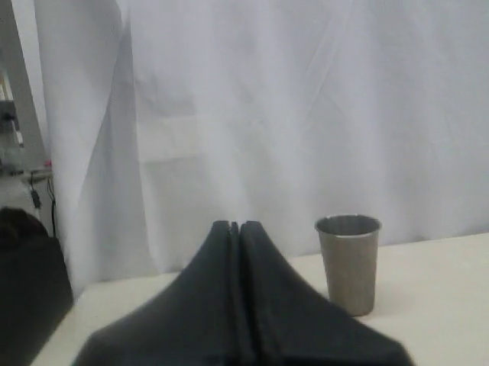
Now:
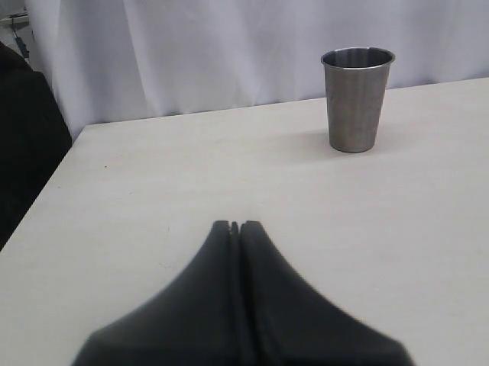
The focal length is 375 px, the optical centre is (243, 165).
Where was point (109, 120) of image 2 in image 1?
[112, 278]
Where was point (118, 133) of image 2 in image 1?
[121, 293]
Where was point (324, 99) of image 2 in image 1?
[320, 257]
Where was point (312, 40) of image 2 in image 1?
[305, 202]
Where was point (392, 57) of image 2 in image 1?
[379, 225]
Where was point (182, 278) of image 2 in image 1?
on the gripper
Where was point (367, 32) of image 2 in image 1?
[355, 195]
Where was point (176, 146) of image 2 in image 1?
hidden
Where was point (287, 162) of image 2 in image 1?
hidden
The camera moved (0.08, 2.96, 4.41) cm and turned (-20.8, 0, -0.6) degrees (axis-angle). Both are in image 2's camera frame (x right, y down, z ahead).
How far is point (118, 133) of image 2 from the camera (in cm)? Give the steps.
Match in image 1: (121, 293)
Lens distortion: small
Without the rotation = (121, 293) rotated by (20.8, 0, 0.6) degrees = (127, 151)
Parallax in y = 151 - 133 = 18 px
Pixels from centre = 151 - 165 = -14 px
Depth = (focal length · move down - pixels from centre · move ahead) / parallax = (375 · 2.96 - (-14) · 4.41) / 18 = (1110 - (-61.74)) / 18 = 1171.74 / 18 = 65.1 cm
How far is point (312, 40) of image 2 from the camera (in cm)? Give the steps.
Match in image 1: (305, 202)
Lens distortion: small
Without the rotation = (305, 202) rotated by (20.8, 0, 0.6) degrees = (307, 64)
Parallax in y = 64 - 40 = 24 px
Pixels from centre = 64 - 165 = -101 px
Depth = (focal length · move down - pixels from centre · move ahead) / parallax = (375 · 2.96 - (-101) · 4.41) / 24 = (1110 - (-445.41)) / 24 = 1555.41 / 24 = 64.8 cm
